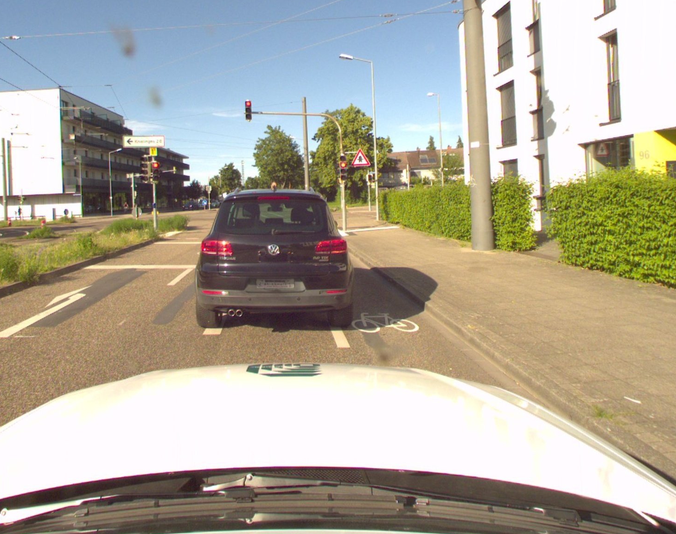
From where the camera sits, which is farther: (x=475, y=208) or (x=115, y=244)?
(x=115, y=244)

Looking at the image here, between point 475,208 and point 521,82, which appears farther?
point 521,82

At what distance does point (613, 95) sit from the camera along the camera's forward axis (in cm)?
1242

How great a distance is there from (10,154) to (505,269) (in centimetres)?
6222

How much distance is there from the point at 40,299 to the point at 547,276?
26.4 ft

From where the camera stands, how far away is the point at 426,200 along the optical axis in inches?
625

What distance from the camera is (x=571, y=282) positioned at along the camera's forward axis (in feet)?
24.1

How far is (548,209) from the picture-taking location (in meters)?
9.32

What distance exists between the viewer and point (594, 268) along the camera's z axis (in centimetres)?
868

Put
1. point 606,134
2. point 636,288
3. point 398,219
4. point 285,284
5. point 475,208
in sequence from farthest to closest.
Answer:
point 398,219, point 606,134, point 475,208, point 636,288, point 285,284

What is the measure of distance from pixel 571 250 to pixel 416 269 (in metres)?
2.75

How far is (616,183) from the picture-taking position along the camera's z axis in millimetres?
7486

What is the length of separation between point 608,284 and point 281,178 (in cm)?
6375

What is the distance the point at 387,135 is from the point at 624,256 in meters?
45.5

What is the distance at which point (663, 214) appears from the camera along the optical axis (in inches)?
263

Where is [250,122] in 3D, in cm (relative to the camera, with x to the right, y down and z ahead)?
(-391, -625, 1870)

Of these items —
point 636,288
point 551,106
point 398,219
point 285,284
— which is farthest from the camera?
point 398,219

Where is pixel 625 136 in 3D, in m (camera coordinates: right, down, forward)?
(7.18, -3.36, 12.15)

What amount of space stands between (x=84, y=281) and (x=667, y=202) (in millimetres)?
9302

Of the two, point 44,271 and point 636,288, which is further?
point 44,271

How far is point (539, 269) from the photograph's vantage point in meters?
8.52

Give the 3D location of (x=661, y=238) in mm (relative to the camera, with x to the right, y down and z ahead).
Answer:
(4393, -462, 6909)

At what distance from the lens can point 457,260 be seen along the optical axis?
984cm
